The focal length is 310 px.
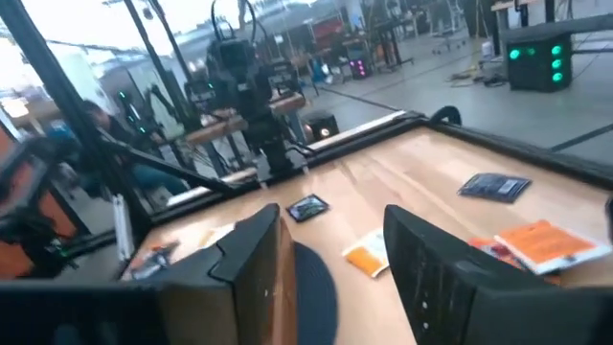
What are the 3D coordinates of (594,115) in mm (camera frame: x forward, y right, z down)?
(2213, 2067, -390)

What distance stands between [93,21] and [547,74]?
4369mm

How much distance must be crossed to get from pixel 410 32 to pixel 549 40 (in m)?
2.270

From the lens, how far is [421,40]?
4744 mm

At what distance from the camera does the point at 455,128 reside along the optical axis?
64.6 centimetres

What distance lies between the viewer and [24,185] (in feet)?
2.382

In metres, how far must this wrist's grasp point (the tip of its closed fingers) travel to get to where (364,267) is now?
0.298

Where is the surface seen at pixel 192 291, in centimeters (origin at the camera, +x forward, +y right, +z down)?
(4.1, -1.5, 1.6)

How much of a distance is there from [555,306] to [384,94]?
4.518 m

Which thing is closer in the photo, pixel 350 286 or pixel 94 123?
pixel 350 286

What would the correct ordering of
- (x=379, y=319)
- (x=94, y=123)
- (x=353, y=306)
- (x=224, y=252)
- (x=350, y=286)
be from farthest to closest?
(x=94, y=123)
(x=350, y=286)
(x=353, y=306)
(x=379, y=319)
(x=224, y=252)

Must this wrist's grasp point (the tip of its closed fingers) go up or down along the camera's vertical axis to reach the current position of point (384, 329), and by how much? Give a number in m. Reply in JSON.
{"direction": "down", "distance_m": 0.136}

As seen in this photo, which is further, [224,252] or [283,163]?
[283,163]

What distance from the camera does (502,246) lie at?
33.7 cm

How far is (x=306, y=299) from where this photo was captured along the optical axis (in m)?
0.368

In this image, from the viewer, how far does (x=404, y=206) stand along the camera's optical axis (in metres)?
0.478

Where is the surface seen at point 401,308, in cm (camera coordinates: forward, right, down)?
(31.7, 9.8, 14.1)

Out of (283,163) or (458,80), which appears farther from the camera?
(458,80)

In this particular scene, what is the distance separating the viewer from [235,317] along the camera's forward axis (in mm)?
57

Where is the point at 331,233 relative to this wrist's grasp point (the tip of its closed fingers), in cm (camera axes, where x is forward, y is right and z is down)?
(36.9, 2.9, 7.9)

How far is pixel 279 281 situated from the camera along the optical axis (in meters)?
0.340

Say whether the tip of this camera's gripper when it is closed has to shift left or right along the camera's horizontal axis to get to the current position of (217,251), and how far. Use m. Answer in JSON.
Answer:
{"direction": "left", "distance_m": 0.030}

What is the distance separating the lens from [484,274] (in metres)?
0.061

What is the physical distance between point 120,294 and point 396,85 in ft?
15.931

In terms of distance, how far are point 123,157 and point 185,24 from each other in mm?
3314

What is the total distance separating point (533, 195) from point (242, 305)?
46.1cm

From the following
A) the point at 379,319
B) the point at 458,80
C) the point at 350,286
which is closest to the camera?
the point at 379,319
